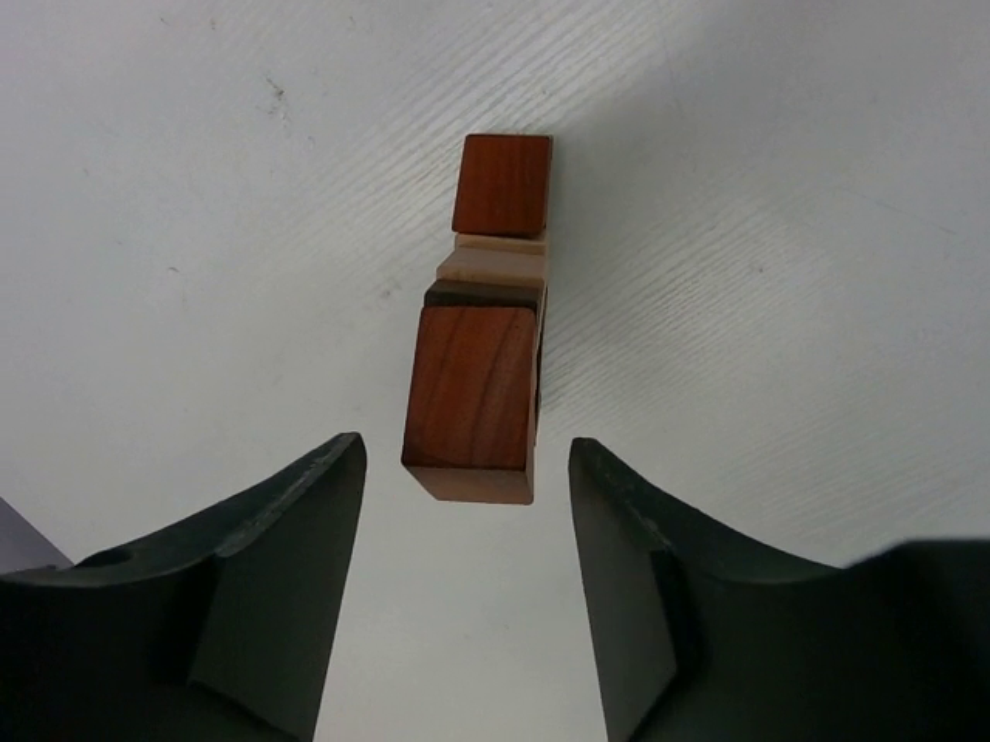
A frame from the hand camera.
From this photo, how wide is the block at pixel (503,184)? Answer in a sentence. The true width of the block at pixel (503,184) is 30 millimetres.
